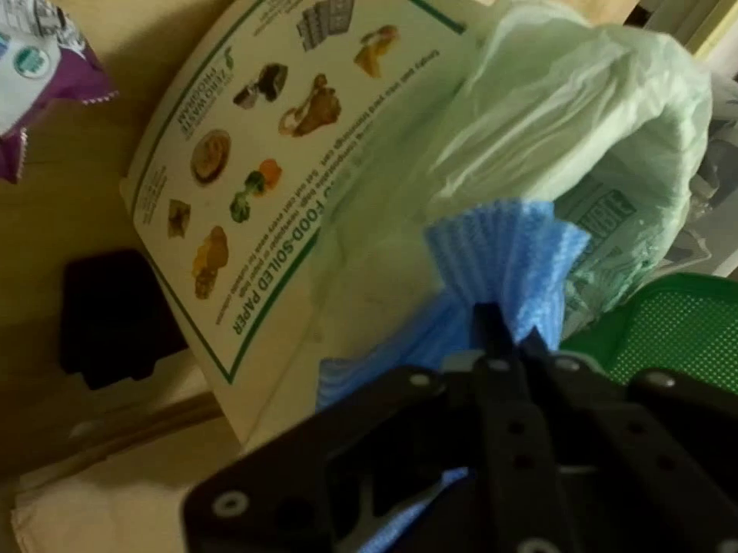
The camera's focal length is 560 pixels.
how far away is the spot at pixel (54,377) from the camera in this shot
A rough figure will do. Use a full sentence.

Looking through the camera, the spot at pixel (54,377) is about 42 cm away.

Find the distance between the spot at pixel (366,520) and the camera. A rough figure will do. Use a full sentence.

The depth at the spot at pixel (366,520) is 11 cm.

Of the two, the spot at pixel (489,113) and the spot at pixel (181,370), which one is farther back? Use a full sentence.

Given the spot at pixel (489,113) and the spot at pixel (181,370), the farther one from the lens is the spot at pixel (181,370).

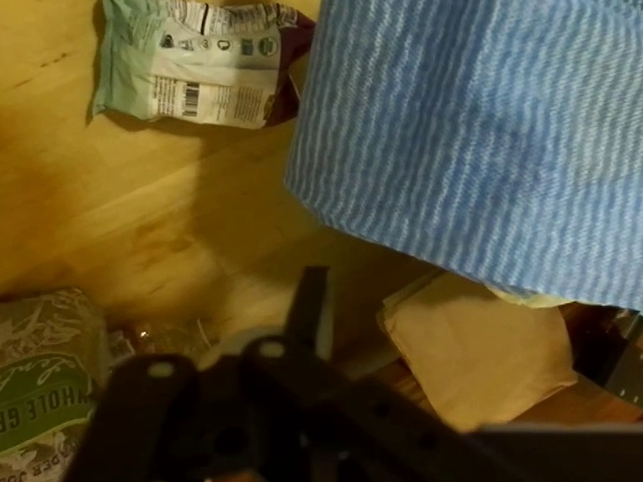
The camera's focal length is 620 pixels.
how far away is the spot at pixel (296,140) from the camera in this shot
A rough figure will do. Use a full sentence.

Looking through the camera, the spot at pixel (296,140) is about 28 cm away.

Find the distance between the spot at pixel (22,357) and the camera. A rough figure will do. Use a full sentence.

The depth at the spot at pixel (22,357) is 42 cm.

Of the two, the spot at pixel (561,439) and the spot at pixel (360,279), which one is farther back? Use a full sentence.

Given the spot at pixel (561,439) and the spot at pixel (360,279), the farther one from the lens is the spot at pixel (360,279).

